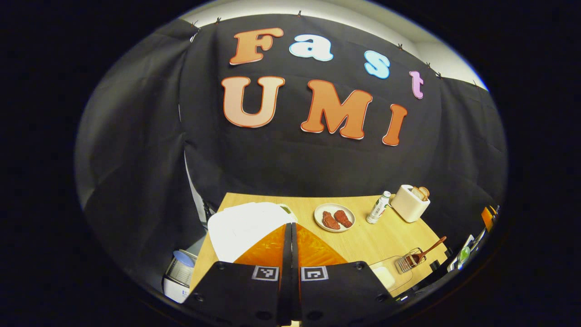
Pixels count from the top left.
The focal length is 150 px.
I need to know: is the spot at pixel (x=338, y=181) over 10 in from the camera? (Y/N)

Y

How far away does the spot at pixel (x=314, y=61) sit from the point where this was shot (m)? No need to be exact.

0.48 m

